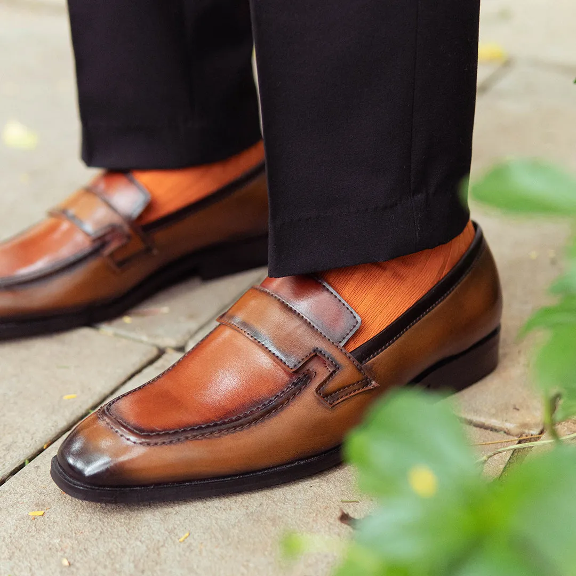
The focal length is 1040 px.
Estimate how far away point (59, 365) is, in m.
0.699
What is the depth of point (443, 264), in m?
0.609
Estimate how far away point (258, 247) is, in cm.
80.4
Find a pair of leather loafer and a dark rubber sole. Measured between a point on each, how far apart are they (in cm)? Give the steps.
Pair of leather loafer: pixel (279, 390), depth ≈ 56.4 cm
Dark rubber sole: pixel (295, 470), depth ≈ 57.7 cm
Difference in the image plane ≈ 4.7 cm
Depth difference = 57.7 − 56.4 = 1.3 cm
Straight-line distance = √(difference in the image plane² + depth difference²) = √(4.7² + 1.3²) = 4.9 cm
